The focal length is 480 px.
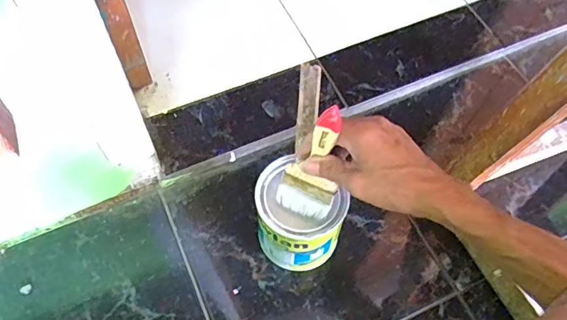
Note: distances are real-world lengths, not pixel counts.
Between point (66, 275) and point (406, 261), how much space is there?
445mm

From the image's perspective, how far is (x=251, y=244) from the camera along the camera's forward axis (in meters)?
0.650

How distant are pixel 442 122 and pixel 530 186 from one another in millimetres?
159

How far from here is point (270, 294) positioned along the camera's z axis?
24.23 inches

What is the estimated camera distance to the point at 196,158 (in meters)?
0.713

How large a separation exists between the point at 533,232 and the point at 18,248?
0.612 metres

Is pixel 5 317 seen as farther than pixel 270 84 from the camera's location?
No

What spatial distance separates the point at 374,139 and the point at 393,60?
0.423m

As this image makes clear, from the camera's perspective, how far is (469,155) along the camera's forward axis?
0.584 m

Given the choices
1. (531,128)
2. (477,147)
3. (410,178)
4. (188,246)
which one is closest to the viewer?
(410,178)

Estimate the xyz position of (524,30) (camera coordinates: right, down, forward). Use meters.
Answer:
(0.425, -0.228, 0.849)

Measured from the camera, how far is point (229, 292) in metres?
0.614

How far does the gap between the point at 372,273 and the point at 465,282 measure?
120 millimetres

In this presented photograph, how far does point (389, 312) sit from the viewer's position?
61.2 cm

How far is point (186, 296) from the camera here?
613 millimetres

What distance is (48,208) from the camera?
642 mm

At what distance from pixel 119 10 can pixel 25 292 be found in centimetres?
37.5

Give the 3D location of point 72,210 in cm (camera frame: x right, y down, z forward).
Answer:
(-28.6, 6.8, 65.2)

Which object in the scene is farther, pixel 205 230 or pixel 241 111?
pixel 241 111

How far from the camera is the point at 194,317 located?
60.0 cm

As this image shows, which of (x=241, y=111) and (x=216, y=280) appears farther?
(x=241, y=111)

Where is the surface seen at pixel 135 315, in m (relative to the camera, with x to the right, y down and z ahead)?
(-0.185, 0.193, 0.601)

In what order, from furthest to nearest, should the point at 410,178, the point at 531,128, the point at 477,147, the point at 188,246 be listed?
the point at 188,246
the point at 477,147
the point at 531,128
the point at 410,178
